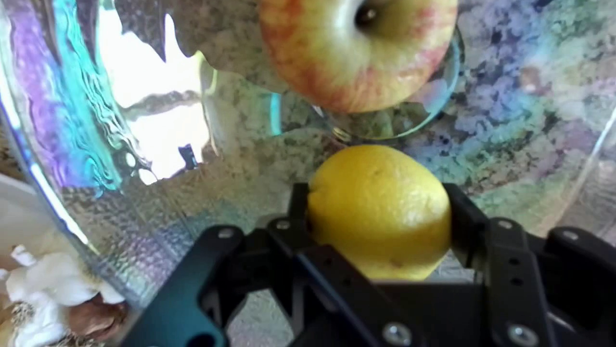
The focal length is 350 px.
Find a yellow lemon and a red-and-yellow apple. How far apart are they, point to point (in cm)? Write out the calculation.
Yellow lemon: pixel (378, 226), depth ≈ 13.0 cm
Red-and-yellow apple: pixel (347, 62), depth ≈ 13.4 cm
Difference across the image ≈ 6.3 cm
Depth difference = 13.4 - 13.0 = 0.4 cm
Distance = sqrt(difference across the image^2 + depth difference^2) = sqrt(6.3^2 + 0.4^2) = 6.3 cm
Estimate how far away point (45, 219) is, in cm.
23.9
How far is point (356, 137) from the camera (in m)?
0.224
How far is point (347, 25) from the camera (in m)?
0.130
